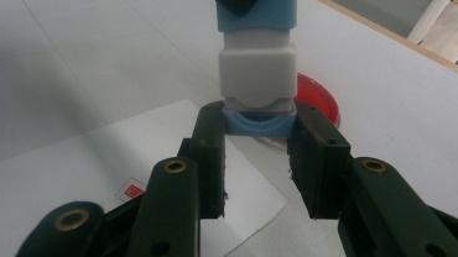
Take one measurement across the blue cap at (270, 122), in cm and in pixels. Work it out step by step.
Actual size ≈ 2.2 cm
Opposite edges: (226, 119), (294, 124)
Size in pixels = √((294 - 226)² + (124 - 119)²) = 68 px
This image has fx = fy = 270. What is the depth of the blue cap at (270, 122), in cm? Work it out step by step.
Distance = focal length × actual size / size in pixels = 270 × 2.2 / 68 = 8.7 cm
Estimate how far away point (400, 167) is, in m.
0.197
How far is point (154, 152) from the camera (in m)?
0.163
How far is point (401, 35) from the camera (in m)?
1.511
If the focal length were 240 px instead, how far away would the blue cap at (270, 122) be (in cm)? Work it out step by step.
Distance = focal length × actual size / size in pixels = 240 × 2.2 / 68 = 7.8 cm
